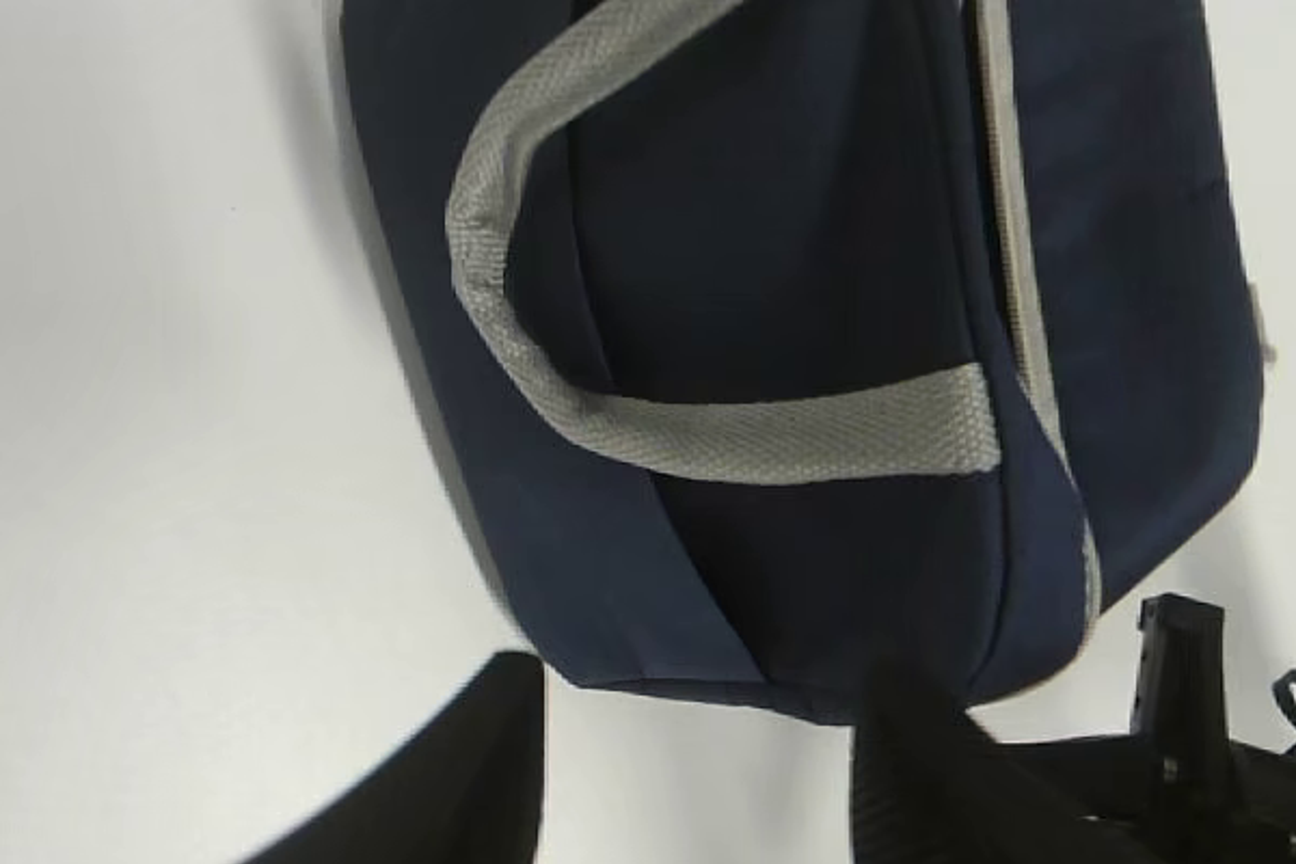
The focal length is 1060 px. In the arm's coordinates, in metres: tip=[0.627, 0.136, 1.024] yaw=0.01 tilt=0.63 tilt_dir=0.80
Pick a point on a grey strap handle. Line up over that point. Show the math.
Grey strap handle: pixel (919, 426)
Where the gripper would land: (356, 628)
Offset right in the image ≈ 0.069 m
Offset up in the image ≈ 0.048 m
Image right, in the arm's axes = (cos(yaw), sin(yaw)) = (cos(0.01), sin(0.01)) = (1.000, 0.010)
Image up, in the arm's axes = (-sin(yaw), cos(yaw)) = (-0.010, 1.000)
Move = offset right * image right + offset up * image up = 0.069 * (1.000, 0.010) + 0.048 * (-0.010, 1.000) = (0.069, 0.049) m
Goal = tip + move = (0.627, 0.136) + (0.069, 0.049) = (0.696, 0.185) m
Distance to move = sqrt(0.069^2 + 0.049^2) = 0.085 m
Already lined up (within 0.02 m)? 0.085 >= 0.02, so no
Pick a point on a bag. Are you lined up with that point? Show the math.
Bag: pixel (837, 335)
Where the gripper would land: (356, 628)
Offset right in the image ≈ 0.064 m
Offset up in the image ≈ 0.067 m
Image right, in the arm's axes = (cos(yaw), sin(yaw)) = (cos(0.01), sin(0.01)) = (1.000, 0.010)
Image up, in the arm's axes = (-sin(yaw), cos(yaw)) = (-0.010, 1.000)
Move = offset right * image right + offset up * image up = 0.064 * (1.000, 0.010) + 0.067 * (-0.010, 1.000) = (0.063, 0.068) m
Goal = tip + move = (0.627, 0.136) + (0.063, 0.068) = (0.690, 0.204) m
Distance to move = sqrt(0.063^2 + 0.068^2) = 0.093 m
Lined up (within 0.02 m)? 0.093 >= 0.02, so no
